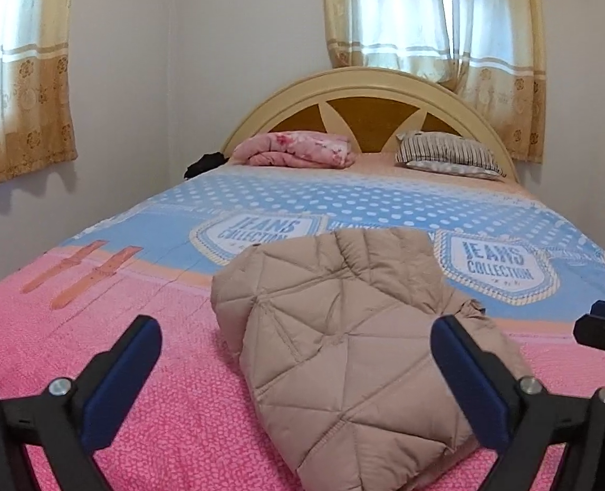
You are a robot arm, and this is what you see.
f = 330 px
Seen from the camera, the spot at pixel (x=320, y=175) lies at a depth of 1.4 meters.
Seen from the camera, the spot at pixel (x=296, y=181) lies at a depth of 1.3 meters.
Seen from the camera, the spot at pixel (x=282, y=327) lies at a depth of 0.3 meters.
